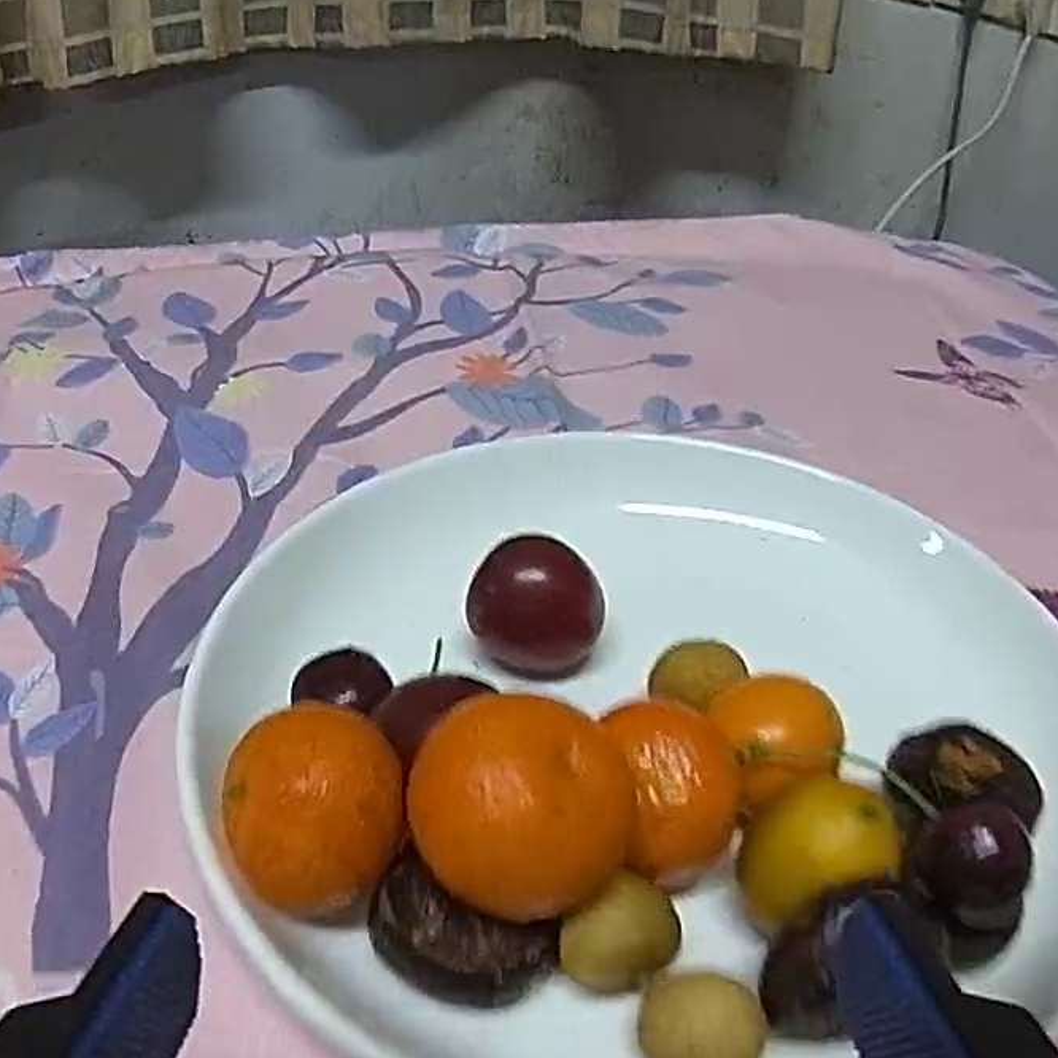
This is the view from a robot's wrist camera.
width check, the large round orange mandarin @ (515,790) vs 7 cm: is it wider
No
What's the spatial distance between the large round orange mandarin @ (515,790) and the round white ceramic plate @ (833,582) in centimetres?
Roughly 18.0 cm
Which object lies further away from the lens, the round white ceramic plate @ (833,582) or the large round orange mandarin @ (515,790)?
The round white ceramic plate
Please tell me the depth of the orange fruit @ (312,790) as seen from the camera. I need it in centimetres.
Roughly 19.1 cm
